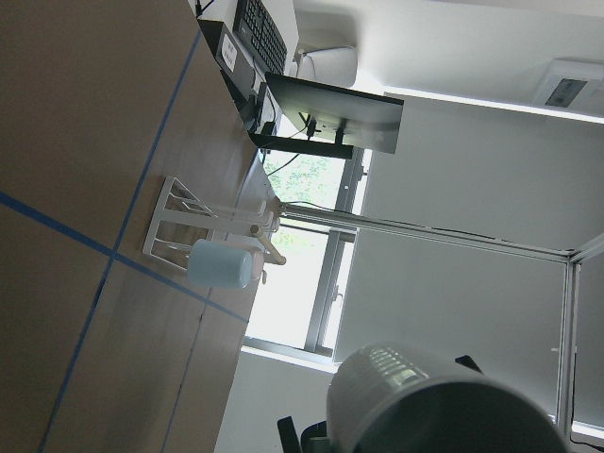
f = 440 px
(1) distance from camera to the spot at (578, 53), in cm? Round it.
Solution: Roughly 218 cm
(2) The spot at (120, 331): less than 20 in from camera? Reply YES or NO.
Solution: NO
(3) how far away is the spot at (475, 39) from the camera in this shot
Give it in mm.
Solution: Roughly 2246 mm
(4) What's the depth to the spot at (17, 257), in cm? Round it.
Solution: Roughly 45 cm
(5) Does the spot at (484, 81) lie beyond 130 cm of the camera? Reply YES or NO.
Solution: YES
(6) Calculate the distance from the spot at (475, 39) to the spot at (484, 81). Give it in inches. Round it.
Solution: Roughly 14 in
